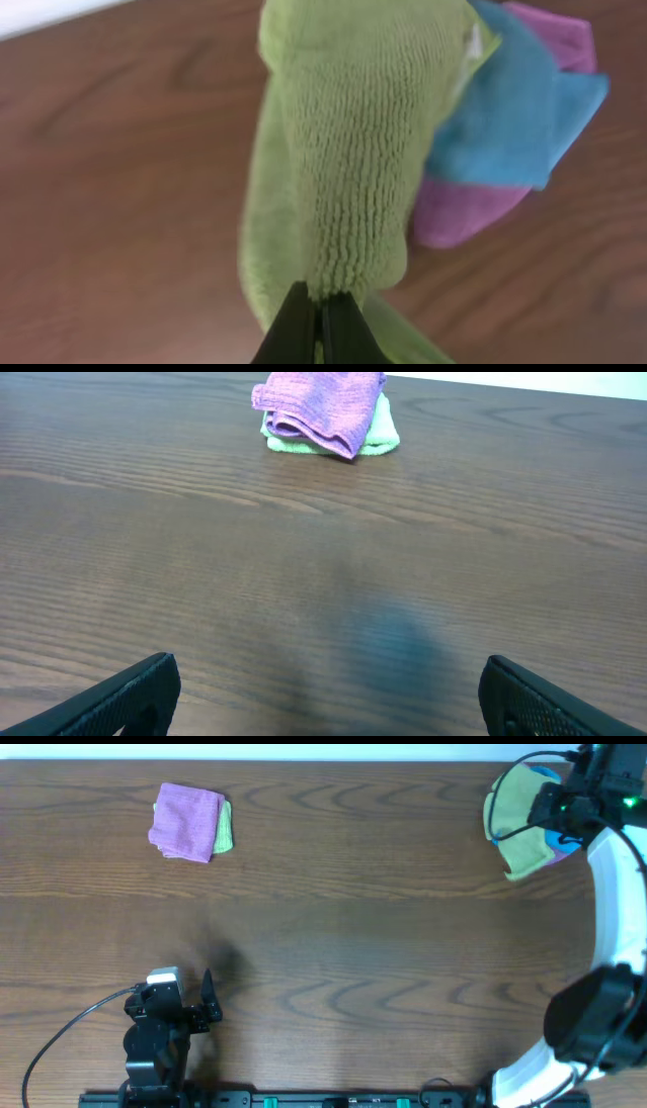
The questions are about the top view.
From the look of it, pixel (344, 340) is 6.6 cm from the camera.
Depth-wise, of the blue cloth @ (518, 105) and pixel (53, 36), the nearer is the blue cloth @ (518, 105).
The actual distance between pixel (612, 150) and the blue cloth @ (518, 105) is close to 10.0 cm.
